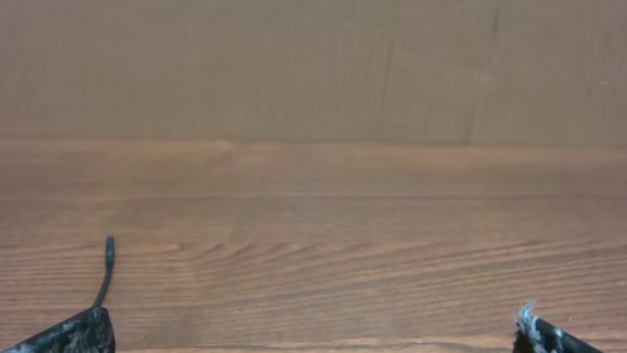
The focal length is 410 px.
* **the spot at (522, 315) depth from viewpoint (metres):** 0.330
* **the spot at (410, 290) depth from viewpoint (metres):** 0.353
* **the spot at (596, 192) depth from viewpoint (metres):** 0.529
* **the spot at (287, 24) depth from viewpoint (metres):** 0.555
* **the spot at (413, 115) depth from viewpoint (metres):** 0.627
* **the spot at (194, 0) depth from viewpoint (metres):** 0.532
